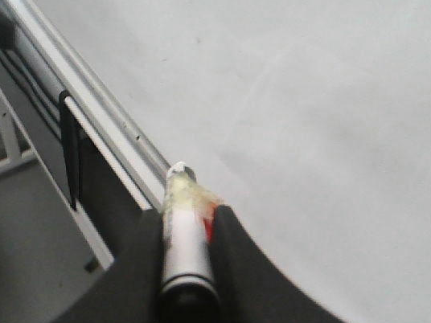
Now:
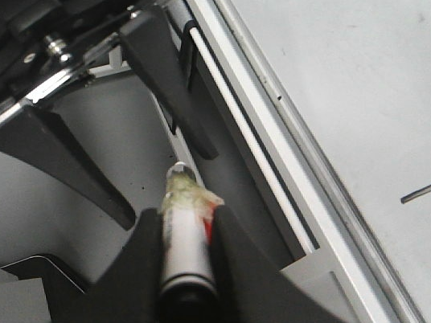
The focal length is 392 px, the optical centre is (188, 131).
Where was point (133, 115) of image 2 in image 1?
[39, 205]
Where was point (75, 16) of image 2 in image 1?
moved
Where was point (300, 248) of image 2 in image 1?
hidden
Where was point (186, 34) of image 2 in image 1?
[62, 104]
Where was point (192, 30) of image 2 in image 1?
[66, 99]
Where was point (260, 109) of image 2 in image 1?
[129, 154]
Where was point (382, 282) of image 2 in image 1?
hidden
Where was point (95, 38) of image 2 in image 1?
moved
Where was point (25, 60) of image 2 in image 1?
out of view
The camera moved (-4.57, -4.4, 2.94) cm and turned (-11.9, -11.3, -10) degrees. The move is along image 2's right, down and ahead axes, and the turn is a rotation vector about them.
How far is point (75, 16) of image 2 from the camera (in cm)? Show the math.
Same point in image 1: it moved, so can't triangulate
Depth by eye: about 15.9 cm
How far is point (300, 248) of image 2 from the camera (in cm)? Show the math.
Same point in image 1: hidden, so can't triangulate
Depth by eye: about 39.0 cm
